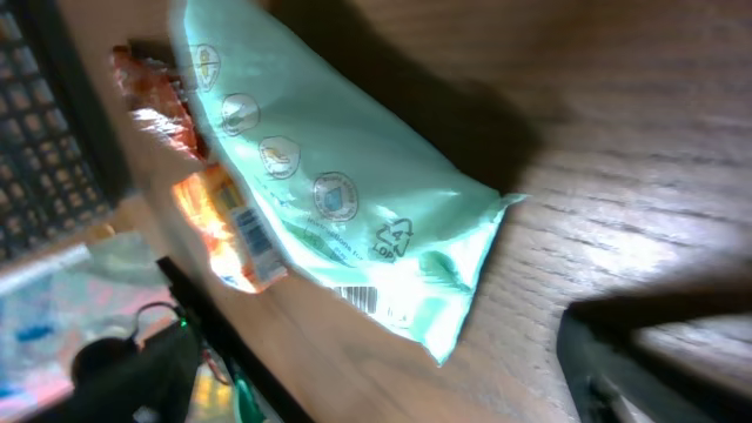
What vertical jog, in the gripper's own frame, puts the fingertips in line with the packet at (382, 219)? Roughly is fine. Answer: Up 3 cm.
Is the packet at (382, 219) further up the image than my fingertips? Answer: Yes.
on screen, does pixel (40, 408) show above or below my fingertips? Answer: Below.
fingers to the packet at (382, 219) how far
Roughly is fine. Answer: 3 cm.
